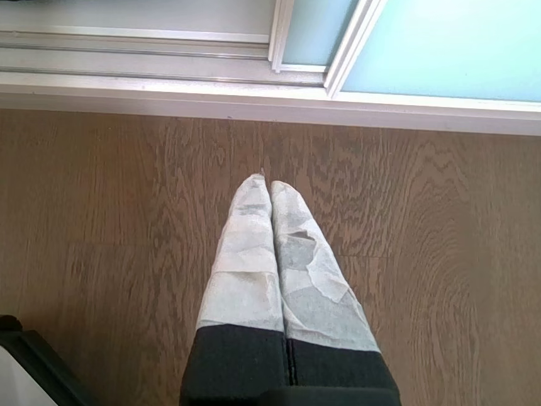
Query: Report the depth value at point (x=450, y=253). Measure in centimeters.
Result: 66.8 cm
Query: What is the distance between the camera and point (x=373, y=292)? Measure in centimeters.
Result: 64.3 cm
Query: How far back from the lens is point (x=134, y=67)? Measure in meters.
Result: 0.610 m
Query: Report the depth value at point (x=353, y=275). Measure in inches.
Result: 25.4 in
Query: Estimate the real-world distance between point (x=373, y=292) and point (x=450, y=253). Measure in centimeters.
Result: 14.0 cm
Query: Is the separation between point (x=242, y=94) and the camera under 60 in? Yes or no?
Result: yes
